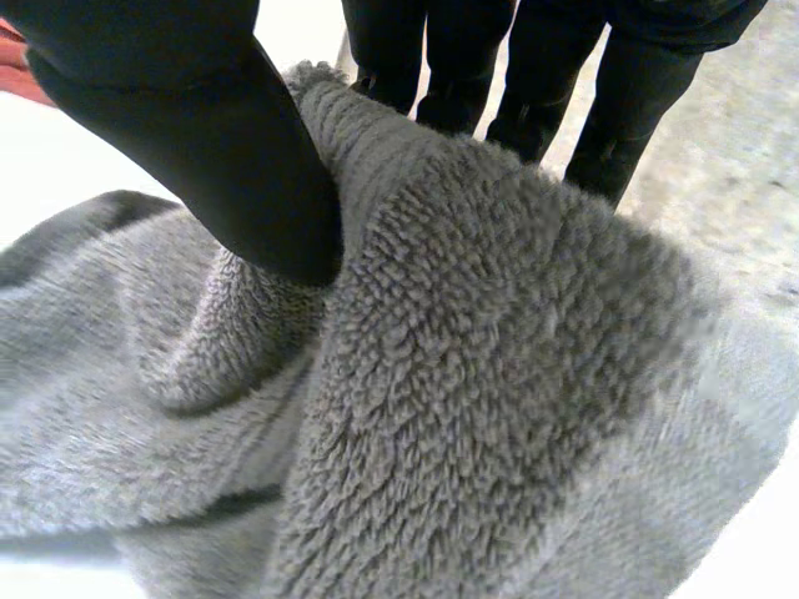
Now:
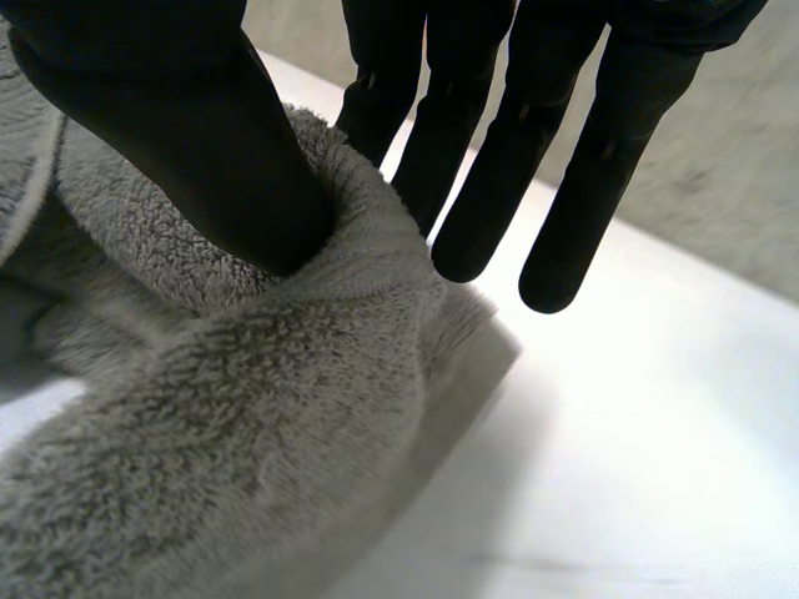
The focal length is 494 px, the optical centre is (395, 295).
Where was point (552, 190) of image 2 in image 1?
hidden
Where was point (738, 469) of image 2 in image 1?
out of view
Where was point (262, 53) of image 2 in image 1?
hidden
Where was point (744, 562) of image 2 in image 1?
out of view
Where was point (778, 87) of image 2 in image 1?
out of view
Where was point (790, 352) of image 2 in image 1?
out of view
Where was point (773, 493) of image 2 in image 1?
out of view
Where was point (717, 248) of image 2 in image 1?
out of view
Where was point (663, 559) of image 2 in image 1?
out of view
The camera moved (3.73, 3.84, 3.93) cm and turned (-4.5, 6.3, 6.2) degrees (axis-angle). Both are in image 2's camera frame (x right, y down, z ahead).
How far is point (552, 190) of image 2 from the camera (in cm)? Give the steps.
Same point in image 1: hidden, so can't triangulate
Depth by eye ~ 59.8 cm
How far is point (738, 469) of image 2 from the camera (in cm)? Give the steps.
Same point in image 1: out of view, so can't triangulate
Depth by eye ~ 23.6 cm
